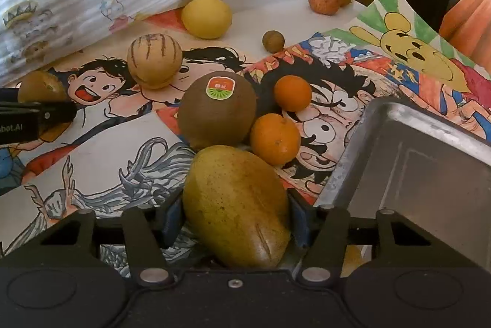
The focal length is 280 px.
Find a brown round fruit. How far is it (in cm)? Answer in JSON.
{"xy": [217, 108], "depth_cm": 17.5}
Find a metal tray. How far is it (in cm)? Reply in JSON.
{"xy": [405, 160], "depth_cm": 20.3}
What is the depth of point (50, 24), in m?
0.210
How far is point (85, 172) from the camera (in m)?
0.174
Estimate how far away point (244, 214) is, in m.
0.109
